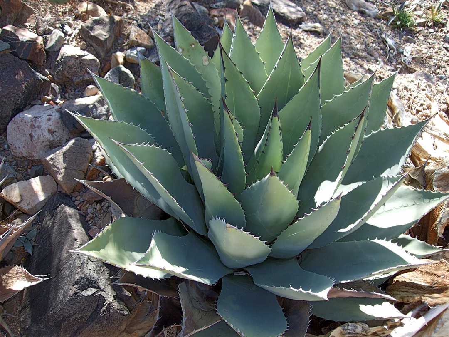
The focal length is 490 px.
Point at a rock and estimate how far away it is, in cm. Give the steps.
Position in the image: (36, 132)
Endpoints: (8, 144), (62, 121)
Apparent size = sqrt((62 - 8)^2 + (144 - 121)^2) = 59 px
Physical size ≈ 12.1 cm
Depth = focal length * physical size / apparent size = 490 * 12.1 / 59 = 100.5 cm
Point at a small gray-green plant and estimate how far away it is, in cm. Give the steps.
Position in the image: (27, 241)
Endpoints: (21, 246), (35, 229)
Apparent size = sqrt((35 - 21)^2 + (246 - 229)^2) = 22 px
Physical size ≈ 4.2 cm
Depth = focal length * physical size / apparent size = 490 * 4.2 / 22 = 93.5 cm
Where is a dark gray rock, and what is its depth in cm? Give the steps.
Position in the image: (68, 162)
Endpoints: (56, 182), (85, 139)
Apparent size = sqrt((85 - 56)^2 + (182 - 139)^2) = 52 px
Physical size ≈ 10.3 cm
Depth = focal length * physical size / apparent size = 490 * 10.3 / 52 = 97.1 cm
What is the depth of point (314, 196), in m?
0.789
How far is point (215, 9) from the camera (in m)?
1.264
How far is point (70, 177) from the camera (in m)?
0.975
